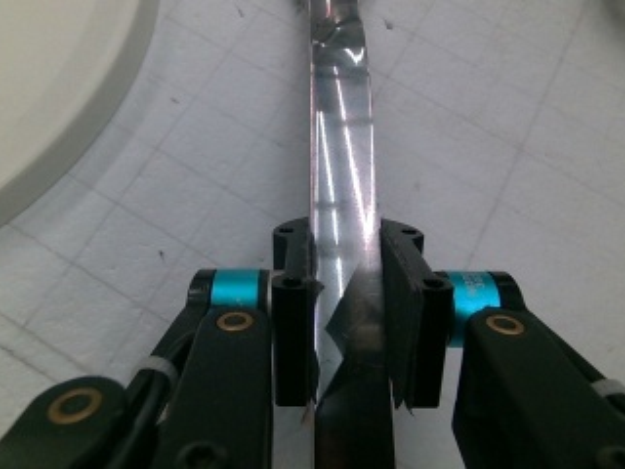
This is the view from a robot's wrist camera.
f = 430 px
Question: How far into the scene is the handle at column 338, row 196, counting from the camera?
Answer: 9.5 centimetres

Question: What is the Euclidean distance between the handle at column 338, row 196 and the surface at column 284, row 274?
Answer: 2.7 centimetres

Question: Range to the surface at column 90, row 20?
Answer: 12.0 centimetres

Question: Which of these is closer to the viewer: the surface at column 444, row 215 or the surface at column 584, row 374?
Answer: the surface at column 584, row 374

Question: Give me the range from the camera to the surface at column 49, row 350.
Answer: 10.7 centimetres

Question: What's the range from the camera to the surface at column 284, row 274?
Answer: 7.6 centimetres

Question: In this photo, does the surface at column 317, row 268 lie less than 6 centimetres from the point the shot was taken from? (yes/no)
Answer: no

